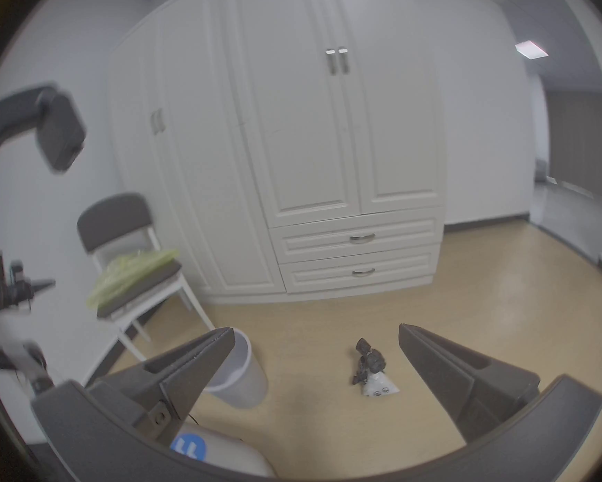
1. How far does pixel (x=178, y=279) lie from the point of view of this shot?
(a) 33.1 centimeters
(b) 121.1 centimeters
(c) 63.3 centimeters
c
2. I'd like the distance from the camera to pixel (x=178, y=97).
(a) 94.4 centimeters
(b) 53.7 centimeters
b
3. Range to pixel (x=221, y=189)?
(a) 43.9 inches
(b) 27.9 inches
b
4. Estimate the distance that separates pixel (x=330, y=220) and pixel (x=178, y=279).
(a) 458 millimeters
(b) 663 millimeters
b
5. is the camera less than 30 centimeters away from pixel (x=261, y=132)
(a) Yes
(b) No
b
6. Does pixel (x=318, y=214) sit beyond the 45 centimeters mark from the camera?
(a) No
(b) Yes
b
